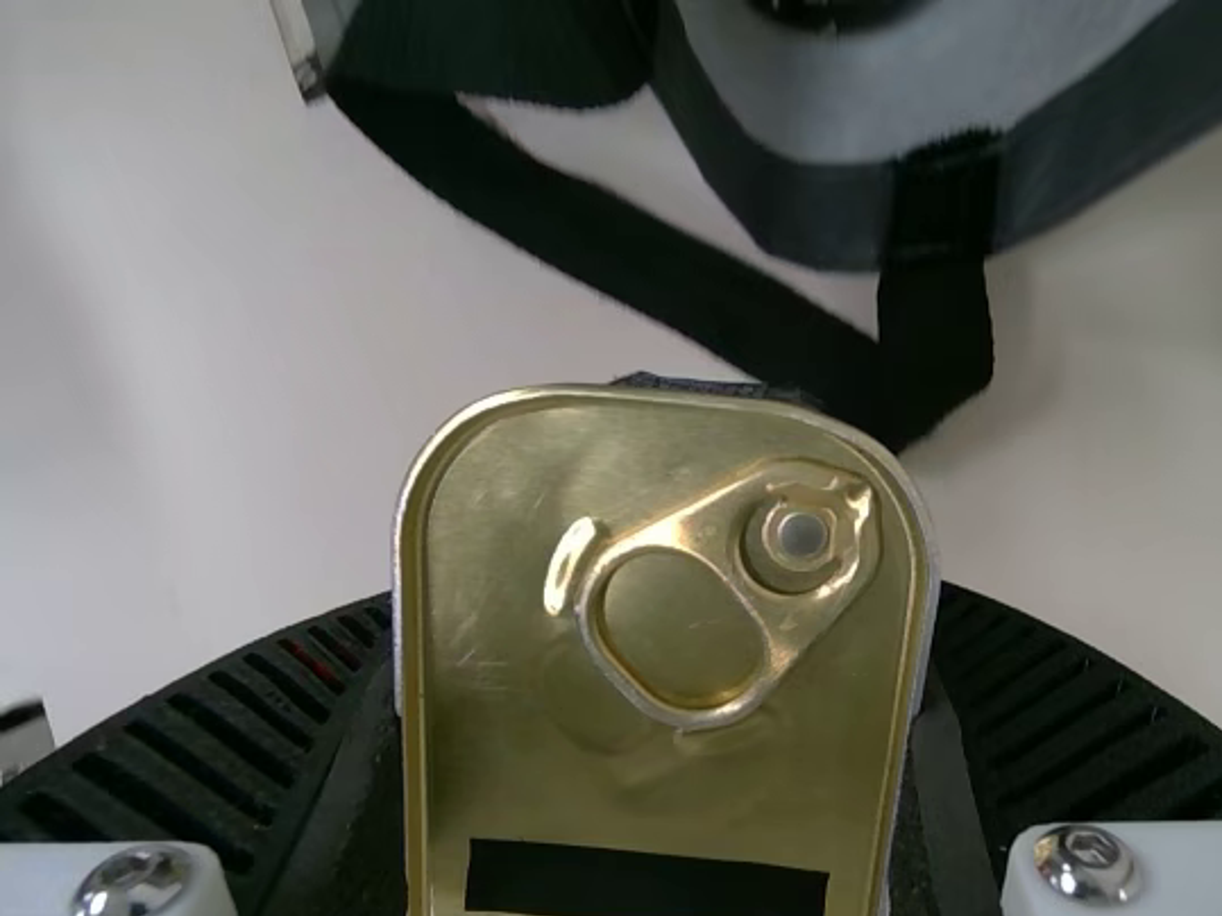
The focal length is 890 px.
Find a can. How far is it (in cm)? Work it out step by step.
Pixel: (667, 595)
Endpoints: (404, 738), (905, 738)
Apparent span = 905 - 404 = 501 px
True span ~ 5.2 cm
Distance from the camera = focal length * true span / apparent span = 890 * 5.2 / 501 = 9.2 cm
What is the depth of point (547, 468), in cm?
8.8
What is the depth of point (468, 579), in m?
0.090
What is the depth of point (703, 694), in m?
0.091
